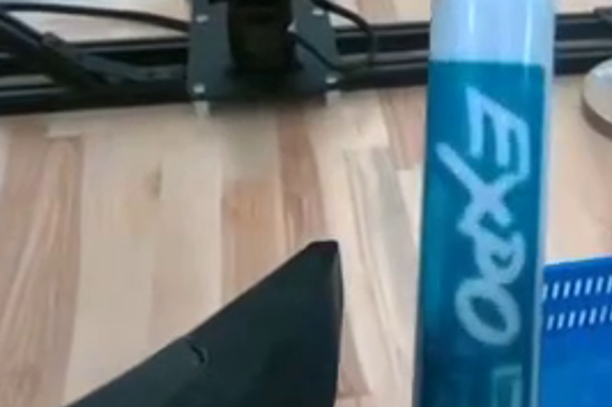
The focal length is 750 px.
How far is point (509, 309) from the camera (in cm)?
9.4
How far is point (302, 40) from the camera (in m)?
0.64
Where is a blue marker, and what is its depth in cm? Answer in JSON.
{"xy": [475, 389], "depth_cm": 9.4}
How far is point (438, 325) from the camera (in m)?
0.10
